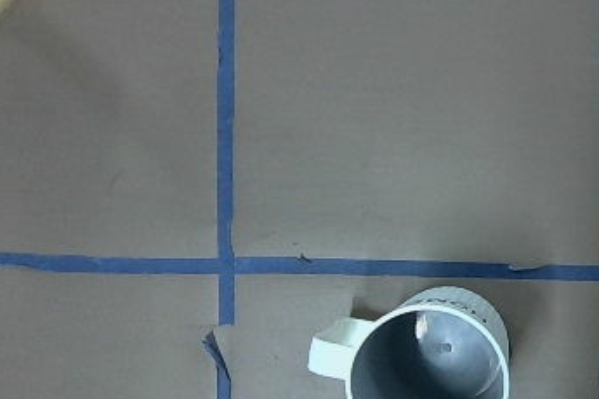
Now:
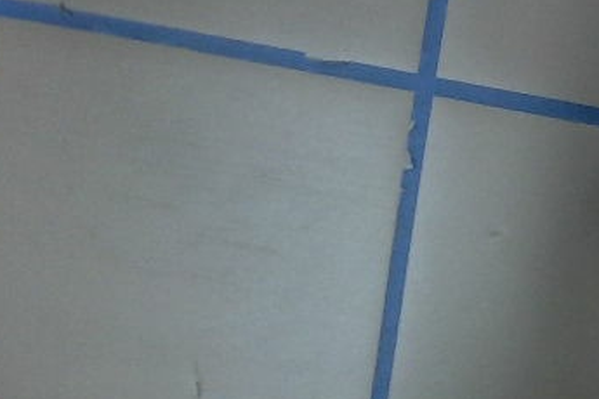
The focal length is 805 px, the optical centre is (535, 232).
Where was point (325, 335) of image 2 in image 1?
out of view
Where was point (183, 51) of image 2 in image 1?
[404, 278]
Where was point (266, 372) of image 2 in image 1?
out of view
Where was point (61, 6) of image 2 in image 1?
[298, 256]
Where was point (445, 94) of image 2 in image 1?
out of view
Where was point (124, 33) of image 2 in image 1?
[352, 271]
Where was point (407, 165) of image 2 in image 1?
out of view
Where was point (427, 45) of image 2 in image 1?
out of view
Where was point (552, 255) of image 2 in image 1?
out of view
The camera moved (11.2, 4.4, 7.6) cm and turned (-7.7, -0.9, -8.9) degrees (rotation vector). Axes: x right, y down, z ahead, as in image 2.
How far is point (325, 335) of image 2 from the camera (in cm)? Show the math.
Match in image 1: out of view, so can't triangulate
Depth by eye ≈ 44.5 cm
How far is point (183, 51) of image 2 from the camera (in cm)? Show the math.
Match in image 1: (404, 278)
Lens distortion: small
Corrected for the turn = (404, 278) rotated by (7.7, 0.9, 8.9) degrees = (419, 150)
Disparity in x = 419 − 183 = 236 px
Pixels from centre = 419 − 535 = -116 px
Depth = (focal length × move right − pixels from centre × move ahead) ÷ disparity = (805 × 11.2 − (-116) × 7.6) ÷ 236 = (9016 − (-881.6)) ÷ 236 = 9897.6 ÷ 236 = 41.9 cm
